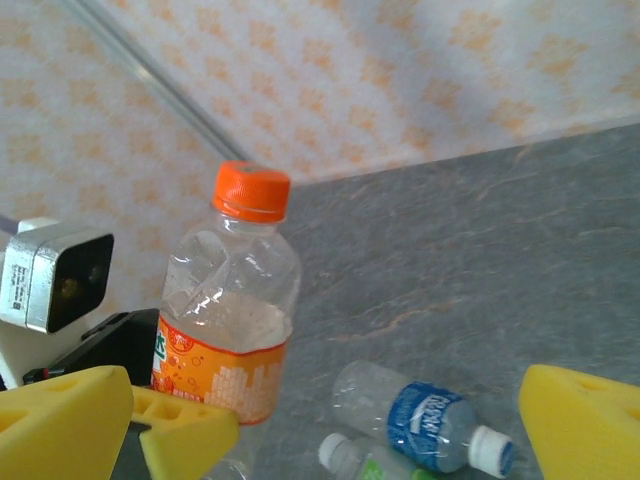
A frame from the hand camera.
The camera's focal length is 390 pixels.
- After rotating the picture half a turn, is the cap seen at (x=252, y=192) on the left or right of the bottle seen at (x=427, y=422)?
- Right
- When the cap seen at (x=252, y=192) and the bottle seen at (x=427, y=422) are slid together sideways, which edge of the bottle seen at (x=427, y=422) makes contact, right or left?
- Left
